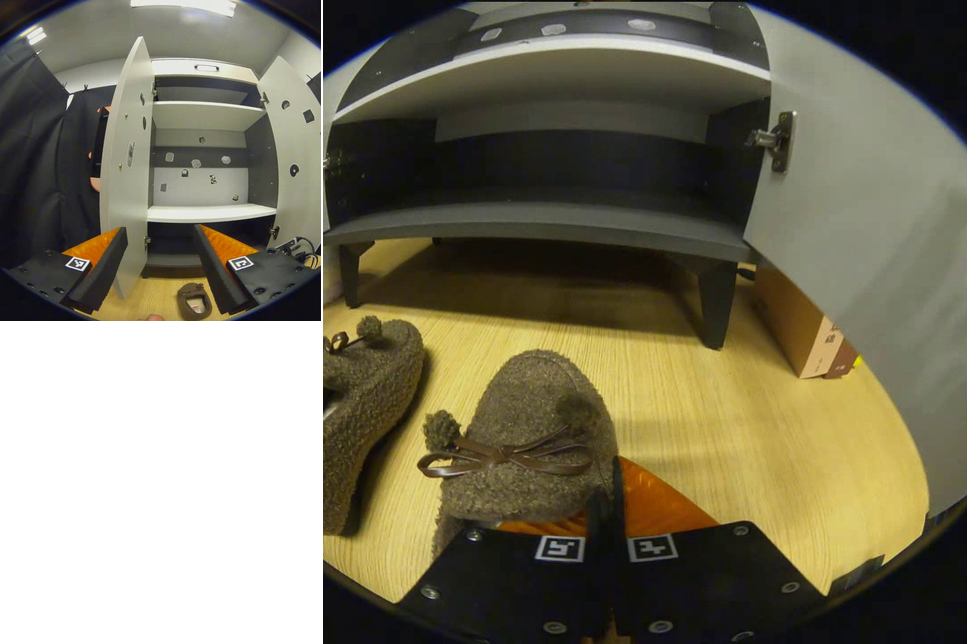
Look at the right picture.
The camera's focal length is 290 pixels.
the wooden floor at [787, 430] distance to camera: 217 millimetres
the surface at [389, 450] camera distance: 118 millimetres
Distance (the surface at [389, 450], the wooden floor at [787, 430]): 321 millimetres
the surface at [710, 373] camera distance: 267 millimetres
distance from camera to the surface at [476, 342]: 234 millimetres
